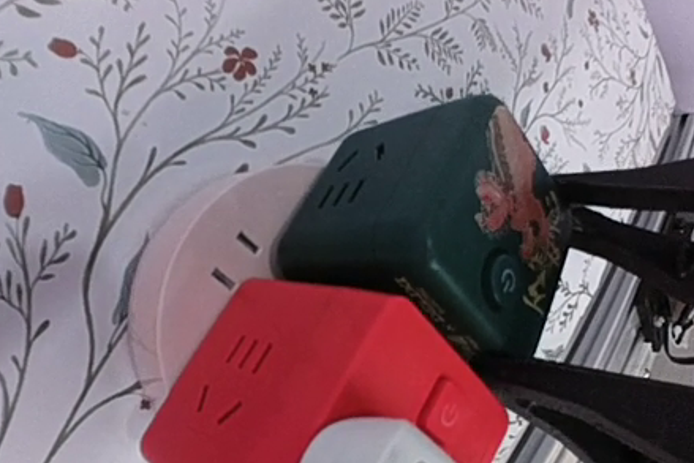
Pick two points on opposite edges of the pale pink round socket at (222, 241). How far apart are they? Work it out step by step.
Actual size ≈ 7.4 cm
Endpoints: (130, 347), (290, 164)
Size in pixels = sqrt((290 - 130)^2 + (347 - 164)^2) = 243 px
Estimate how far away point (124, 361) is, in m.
0.157
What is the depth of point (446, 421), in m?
0.114
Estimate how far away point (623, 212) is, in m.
0.361
